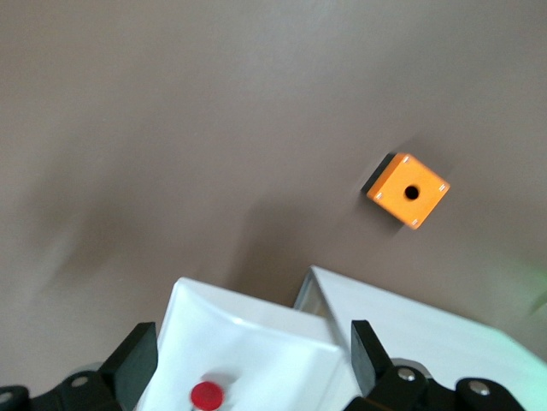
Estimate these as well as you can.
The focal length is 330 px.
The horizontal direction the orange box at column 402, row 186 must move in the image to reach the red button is left.
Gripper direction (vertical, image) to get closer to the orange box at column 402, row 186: up.
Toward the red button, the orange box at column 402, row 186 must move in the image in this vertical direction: down.
